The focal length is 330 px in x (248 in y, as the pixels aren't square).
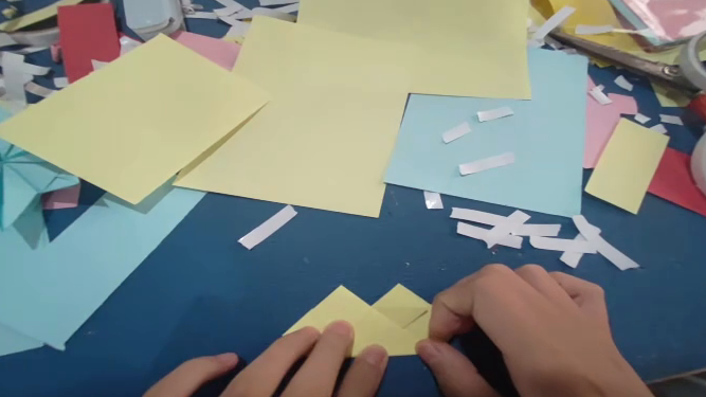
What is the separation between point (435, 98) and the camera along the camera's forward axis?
20.1 cm

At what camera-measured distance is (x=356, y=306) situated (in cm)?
15.2

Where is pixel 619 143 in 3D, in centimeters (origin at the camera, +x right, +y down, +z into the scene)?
(15.6, -4.3, 19.0)

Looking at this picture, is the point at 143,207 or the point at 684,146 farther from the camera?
the point at 684,146

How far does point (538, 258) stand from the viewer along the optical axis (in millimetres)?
165

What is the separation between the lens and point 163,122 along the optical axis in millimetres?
175

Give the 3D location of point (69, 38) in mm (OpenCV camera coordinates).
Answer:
(-168, -126, 199)

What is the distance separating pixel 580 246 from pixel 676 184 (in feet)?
0.262

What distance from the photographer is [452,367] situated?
0.130 metres

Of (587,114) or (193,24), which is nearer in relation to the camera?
(587,114)

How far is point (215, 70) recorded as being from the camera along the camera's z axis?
192 millimetres

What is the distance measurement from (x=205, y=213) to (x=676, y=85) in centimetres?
29.4

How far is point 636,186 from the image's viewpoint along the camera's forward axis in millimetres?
180

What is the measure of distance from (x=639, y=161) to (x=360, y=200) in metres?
0.163

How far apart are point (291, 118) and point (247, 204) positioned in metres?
0.070

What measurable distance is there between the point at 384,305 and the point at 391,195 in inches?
2.80

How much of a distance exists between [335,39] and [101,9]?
0.149 metres

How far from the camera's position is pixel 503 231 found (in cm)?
16.8

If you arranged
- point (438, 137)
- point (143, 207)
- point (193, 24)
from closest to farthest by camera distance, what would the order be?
point (143, 207), point (438, 137), point (193, 24)

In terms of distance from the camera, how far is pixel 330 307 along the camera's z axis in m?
0.151

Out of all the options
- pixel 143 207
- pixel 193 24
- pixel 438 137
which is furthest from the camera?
pixel 193 24

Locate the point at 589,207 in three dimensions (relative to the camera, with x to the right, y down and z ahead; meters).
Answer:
(0.127, 0.006, 0.175)
